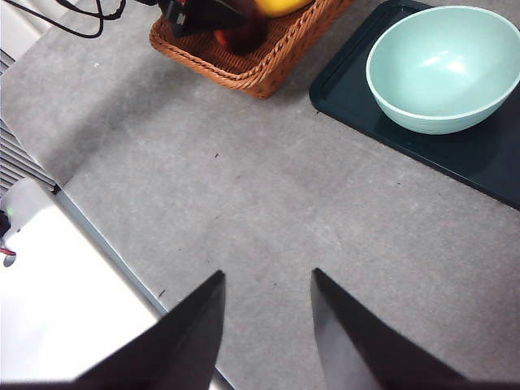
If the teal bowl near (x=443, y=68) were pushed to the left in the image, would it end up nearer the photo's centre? yes
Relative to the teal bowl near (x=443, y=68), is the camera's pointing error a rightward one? no
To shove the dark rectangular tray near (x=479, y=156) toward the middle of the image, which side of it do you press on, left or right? right
